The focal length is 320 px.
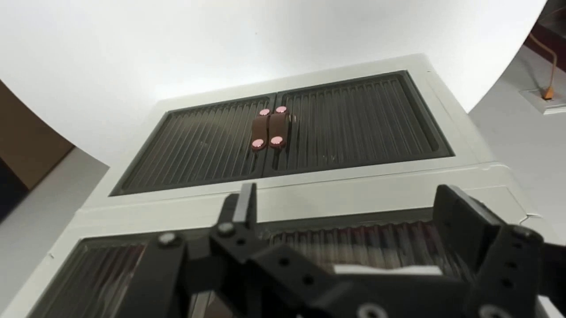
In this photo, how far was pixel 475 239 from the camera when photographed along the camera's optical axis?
129 mm

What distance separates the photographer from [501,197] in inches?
10.51

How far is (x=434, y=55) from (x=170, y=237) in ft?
1.684

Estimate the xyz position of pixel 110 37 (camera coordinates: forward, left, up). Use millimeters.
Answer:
(536, 286, 203)

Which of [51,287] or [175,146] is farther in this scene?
[175,146]

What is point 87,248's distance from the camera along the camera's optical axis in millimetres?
348

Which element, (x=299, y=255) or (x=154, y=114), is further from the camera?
(x=154, y=114)

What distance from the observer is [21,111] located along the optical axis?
3.557 ft

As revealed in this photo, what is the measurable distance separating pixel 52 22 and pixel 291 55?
395mm

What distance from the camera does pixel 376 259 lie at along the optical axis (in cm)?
27.2

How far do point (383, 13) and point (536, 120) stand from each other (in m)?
0.576

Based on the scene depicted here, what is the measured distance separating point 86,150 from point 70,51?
0.219m

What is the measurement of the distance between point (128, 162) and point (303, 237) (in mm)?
303

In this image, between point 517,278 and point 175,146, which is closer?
point 517,278

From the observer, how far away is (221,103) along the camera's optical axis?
53.2cm

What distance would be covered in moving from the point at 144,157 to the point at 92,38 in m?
0.243

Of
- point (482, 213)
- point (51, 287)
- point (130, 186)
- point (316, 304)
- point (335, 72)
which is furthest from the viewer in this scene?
point (335, 72)

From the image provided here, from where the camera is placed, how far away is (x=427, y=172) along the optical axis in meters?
0.307

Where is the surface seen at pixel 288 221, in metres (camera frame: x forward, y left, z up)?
(0.301, -0.004, -0.058)

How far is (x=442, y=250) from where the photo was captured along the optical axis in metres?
0.262

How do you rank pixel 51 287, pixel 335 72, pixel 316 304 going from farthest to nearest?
pixel 335 72 > pixel 51 287 > pixel 316 304

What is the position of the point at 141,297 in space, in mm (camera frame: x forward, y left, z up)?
(84, 37, -36)

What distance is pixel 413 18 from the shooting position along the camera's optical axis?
47.1 cm
